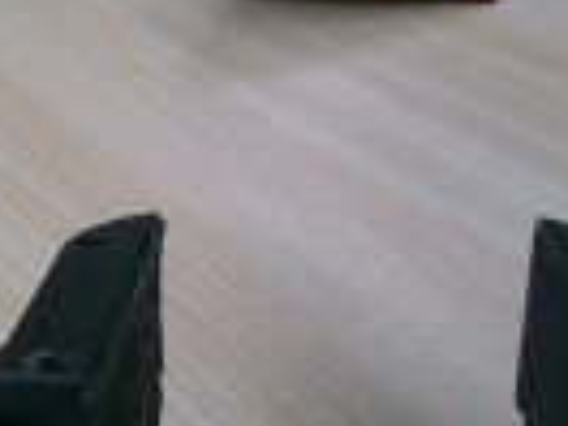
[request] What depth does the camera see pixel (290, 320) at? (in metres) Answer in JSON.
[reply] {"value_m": 0.151}
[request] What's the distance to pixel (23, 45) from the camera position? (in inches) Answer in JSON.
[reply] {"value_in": 7.4}
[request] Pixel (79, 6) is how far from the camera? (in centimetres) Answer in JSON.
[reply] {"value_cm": 19.0}
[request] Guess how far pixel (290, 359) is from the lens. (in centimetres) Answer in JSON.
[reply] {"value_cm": 14.8}
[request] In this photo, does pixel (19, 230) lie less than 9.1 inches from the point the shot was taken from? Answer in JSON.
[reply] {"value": true}
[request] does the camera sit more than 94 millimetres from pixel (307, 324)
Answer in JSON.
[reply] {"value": true}
